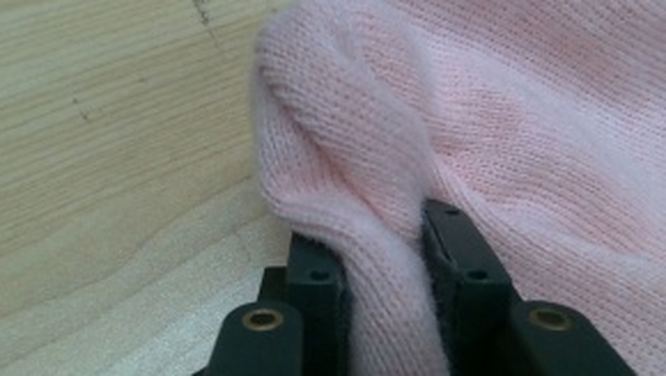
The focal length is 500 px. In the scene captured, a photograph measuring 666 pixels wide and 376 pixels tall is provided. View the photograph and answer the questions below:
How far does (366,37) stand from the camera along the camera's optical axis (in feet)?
0.342

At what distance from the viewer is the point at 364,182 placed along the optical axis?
0.093 meters

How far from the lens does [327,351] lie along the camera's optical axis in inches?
3.04

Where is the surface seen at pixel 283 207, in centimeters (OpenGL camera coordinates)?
(-0.9, -0.4, -9.3)

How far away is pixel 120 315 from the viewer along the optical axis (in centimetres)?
11.8

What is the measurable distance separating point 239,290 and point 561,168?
0.274ft

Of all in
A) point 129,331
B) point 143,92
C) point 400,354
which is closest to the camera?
point 400,354

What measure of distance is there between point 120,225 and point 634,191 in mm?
130

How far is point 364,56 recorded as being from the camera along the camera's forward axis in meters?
0.103

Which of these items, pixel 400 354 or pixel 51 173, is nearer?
pixel 400 354

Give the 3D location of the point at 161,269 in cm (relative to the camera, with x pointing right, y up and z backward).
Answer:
(-4.3, -2.0, -12.3)

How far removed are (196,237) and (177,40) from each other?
0.206ft

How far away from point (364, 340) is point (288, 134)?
4.1 cm

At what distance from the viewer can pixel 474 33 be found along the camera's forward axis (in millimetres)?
128

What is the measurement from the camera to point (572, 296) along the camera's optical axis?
0.346ft

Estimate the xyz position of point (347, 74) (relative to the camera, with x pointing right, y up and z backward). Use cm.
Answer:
(0.3, 2.1, -9.4)

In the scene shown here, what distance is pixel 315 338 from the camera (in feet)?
0.253

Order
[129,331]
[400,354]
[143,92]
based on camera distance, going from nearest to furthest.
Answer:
[400,354] < [129,331] < [143,92]

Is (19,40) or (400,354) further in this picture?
(19,40)

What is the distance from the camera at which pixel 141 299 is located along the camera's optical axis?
0.120 metres

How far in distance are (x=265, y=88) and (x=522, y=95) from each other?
0.219ft

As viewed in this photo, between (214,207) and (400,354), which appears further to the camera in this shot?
(214,207)
